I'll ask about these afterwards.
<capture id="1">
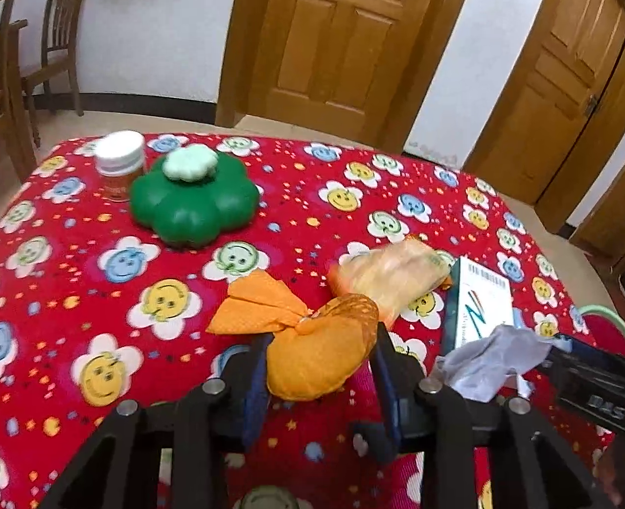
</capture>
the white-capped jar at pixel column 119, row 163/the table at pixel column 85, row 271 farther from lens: white-capped jar
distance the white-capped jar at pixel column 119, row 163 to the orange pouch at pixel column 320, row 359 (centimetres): 19
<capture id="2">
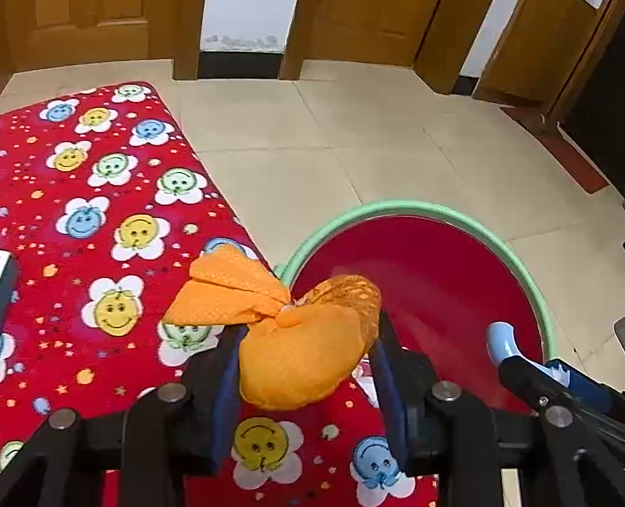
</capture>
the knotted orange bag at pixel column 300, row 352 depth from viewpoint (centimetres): 10
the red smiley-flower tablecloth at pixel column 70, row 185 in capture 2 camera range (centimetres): 23
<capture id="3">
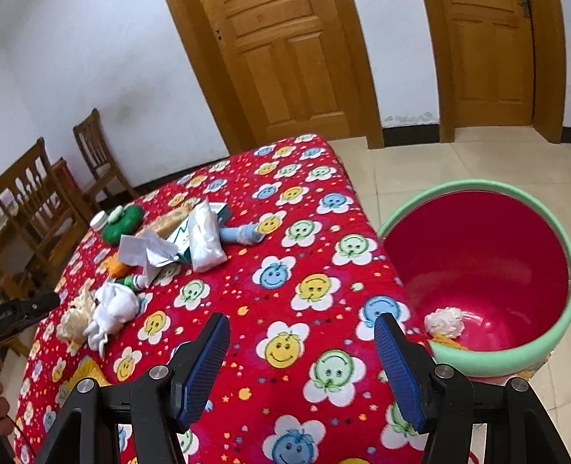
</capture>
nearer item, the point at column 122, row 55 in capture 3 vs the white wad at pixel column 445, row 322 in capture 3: white wad at pixel column 445, row 322 in capture 3
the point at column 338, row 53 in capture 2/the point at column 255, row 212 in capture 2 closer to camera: point at column 255, row 212 in capture 2
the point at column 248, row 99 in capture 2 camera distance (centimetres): 137
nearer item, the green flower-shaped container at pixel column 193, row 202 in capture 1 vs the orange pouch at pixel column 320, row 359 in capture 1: orange pouch
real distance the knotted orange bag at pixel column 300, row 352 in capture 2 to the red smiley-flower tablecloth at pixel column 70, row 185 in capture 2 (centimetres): 23
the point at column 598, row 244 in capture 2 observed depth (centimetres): 138
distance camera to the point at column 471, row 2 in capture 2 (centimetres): 147
